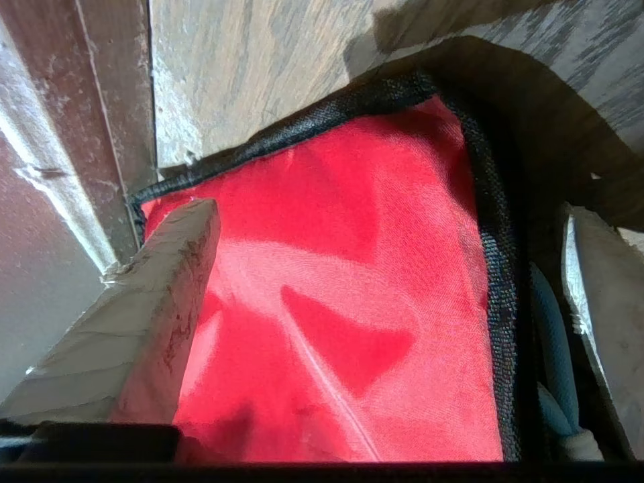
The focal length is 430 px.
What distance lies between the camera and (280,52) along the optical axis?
17.8 cm

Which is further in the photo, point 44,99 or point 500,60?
point 44,99

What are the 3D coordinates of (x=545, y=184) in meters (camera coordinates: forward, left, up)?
(0.143, -0.077, 0.020)

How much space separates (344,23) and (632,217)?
0.378ft

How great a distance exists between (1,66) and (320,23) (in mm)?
143

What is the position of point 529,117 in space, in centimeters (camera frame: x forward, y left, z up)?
(12.9, -6.4, 3.8)

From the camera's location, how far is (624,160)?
0.393 feet

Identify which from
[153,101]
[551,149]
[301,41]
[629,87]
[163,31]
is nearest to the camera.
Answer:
[629,87]

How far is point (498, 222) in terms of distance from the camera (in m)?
0.117

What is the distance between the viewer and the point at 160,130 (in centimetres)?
31.4

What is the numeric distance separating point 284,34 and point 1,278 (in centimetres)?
33.1

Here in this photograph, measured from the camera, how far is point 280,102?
0.658 feet

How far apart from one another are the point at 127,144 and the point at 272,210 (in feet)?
0.605

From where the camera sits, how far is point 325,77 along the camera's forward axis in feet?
0.562

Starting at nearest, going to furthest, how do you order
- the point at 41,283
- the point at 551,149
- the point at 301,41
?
the point at 551,149 → the point at 301,41 → the point at 41,283

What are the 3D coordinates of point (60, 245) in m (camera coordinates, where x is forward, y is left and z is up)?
(0.401, 0.236, -0.003)

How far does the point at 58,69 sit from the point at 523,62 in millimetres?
210

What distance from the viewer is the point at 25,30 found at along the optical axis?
185 mm

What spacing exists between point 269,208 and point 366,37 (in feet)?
0.264

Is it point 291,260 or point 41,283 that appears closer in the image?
point 291,260

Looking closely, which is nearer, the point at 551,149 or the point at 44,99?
the point at 551,149

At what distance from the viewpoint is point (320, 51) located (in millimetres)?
163

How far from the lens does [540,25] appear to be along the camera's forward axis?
10.8cm
